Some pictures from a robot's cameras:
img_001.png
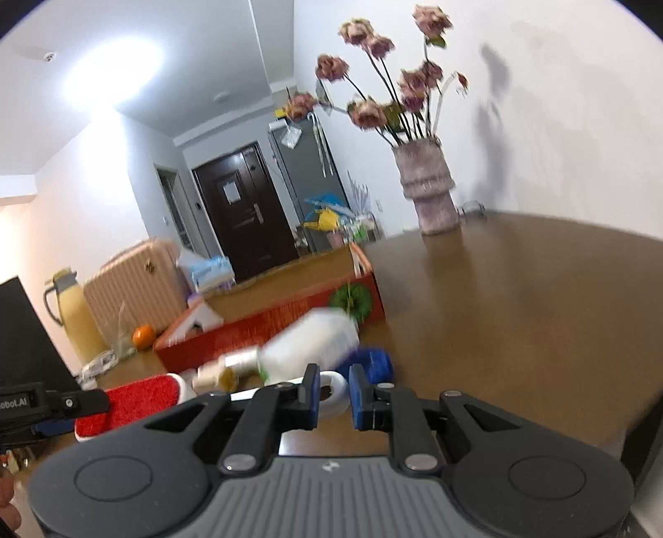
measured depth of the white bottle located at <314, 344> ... 0.27 meters
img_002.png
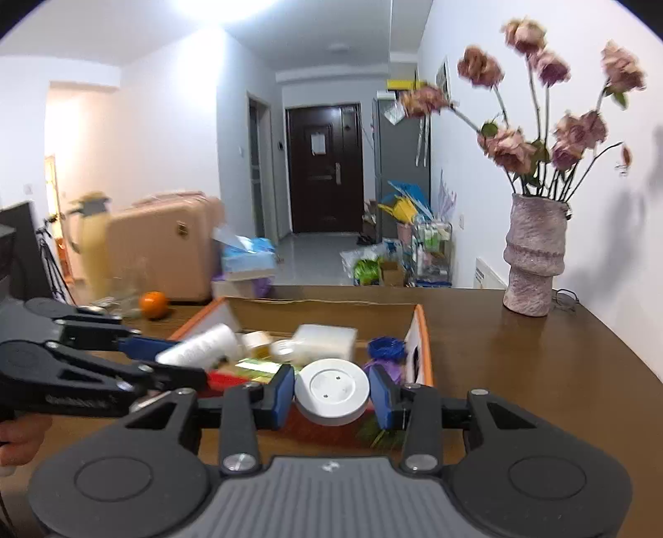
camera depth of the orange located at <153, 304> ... 0.58 meters
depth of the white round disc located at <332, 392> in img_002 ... 0.13 meters
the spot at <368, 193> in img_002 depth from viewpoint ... 4.72 meters
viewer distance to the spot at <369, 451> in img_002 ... 0.27 meters
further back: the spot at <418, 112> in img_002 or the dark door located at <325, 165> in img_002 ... The dark door located at <325, 165> in img_002
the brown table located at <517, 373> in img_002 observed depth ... 0.37 meters
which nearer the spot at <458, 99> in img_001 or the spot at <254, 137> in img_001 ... The spot at <458, 99> in img_001
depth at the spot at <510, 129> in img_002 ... 0.36 meters
